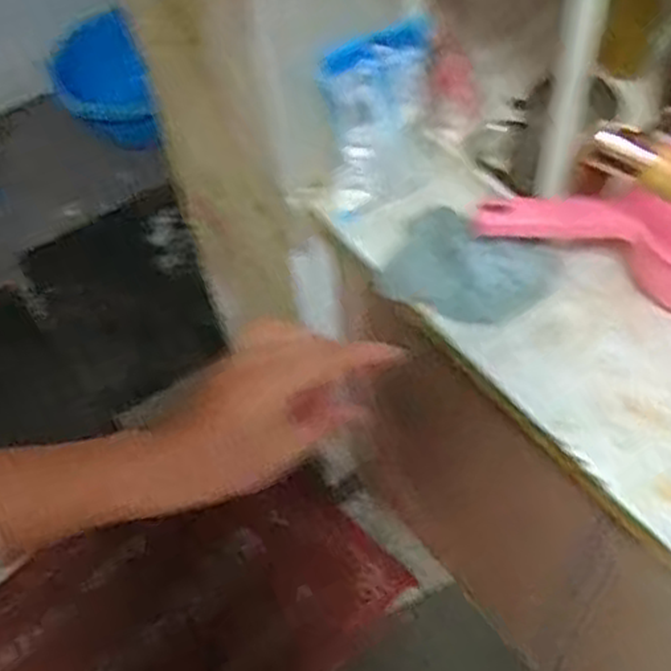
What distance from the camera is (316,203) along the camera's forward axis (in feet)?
2.682

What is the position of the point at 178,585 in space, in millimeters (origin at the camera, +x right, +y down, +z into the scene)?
(-248, 395, 1318)

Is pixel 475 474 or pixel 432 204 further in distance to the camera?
pixel 475 474

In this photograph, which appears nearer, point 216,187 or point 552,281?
point 552,281

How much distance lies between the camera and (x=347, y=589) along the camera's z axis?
4.232 ft

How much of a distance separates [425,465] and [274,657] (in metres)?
0.366

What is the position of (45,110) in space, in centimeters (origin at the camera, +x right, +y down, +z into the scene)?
(-60.9, -47.3, 177.8)

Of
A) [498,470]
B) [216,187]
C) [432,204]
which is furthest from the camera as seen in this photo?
[498,470]

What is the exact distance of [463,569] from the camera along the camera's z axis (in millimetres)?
1251

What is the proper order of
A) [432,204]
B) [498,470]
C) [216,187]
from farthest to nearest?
[498,470] > [216,187] > [432,204]

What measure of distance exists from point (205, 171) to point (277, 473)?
65.7 centimetres

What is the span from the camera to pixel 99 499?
418 mm

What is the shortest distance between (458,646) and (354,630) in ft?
0.517

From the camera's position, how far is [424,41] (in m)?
0.748

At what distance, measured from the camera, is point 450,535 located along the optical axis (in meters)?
1.262

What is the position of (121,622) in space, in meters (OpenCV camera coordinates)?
(-0.335, 0.450, 1.308)

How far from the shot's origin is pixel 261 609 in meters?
1.291

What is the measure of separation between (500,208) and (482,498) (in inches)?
26.59

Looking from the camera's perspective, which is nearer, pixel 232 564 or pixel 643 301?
pixel 643 301

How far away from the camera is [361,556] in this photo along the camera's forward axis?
4.331 feet

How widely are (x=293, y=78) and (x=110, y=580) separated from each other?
879 mm

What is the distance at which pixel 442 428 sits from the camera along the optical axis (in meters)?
1.229

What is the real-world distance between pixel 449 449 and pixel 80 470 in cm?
87.5
